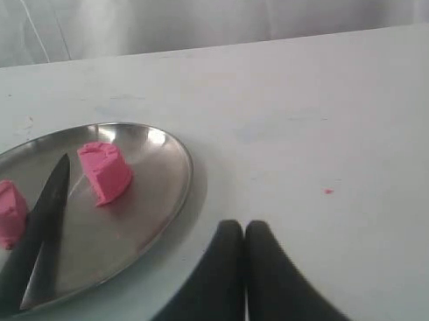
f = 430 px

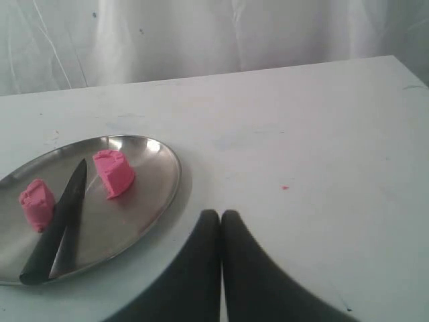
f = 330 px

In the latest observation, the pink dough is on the left.
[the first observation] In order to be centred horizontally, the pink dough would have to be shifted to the right.
